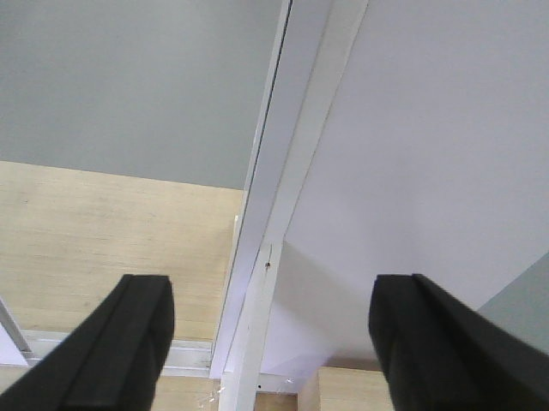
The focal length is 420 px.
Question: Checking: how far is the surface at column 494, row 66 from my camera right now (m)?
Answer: approx. 0.396 m

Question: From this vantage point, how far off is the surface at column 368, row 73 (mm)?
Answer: approx. 398 mm

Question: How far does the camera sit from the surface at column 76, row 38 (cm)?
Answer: approx. 180.8 cm

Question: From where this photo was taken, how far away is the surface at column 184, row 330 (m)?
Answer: approx. 1.071 m

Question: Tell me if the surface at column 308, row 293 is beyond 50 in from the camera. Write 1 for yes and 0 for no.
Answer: 0

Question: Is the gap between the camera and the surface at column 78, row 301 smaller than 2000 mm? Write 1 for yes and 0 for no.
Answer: 1

